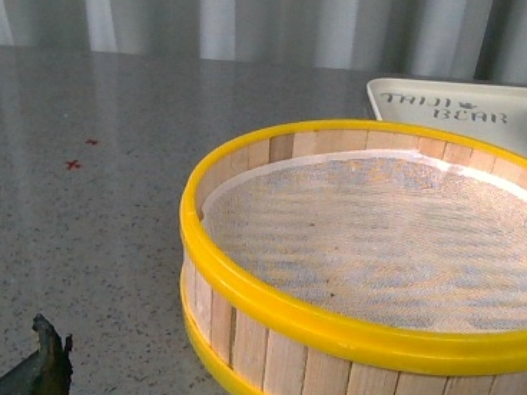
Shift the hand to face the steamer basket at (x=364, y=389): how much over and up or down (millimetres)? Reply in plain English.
Approximately 34 mm to the right and 88 mm down.
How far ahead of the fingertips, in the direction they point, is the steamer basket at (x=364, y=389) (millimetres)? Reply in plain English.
About 82 mm, forward only.
